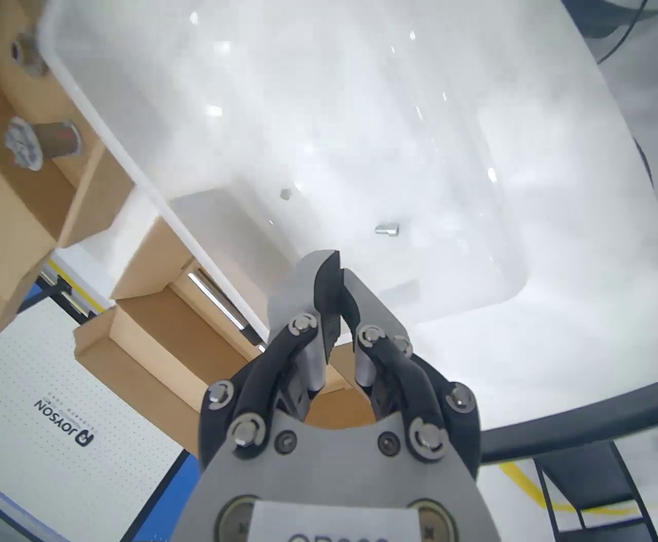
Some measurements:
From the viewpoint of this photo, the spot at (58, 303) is one hundred sixty-six centimetres away.
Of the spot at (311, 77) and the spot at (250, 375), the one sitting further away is the spot at (311, 77).
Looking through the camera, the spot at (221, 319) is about thirty-seven centimetres away.
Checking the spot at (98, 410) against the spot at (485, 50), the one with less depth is the spot at (485, 50).
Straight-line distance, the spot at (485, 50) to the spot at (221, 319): forty centimetres.
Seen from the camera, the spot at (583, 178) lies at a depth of sixteen centimetres.
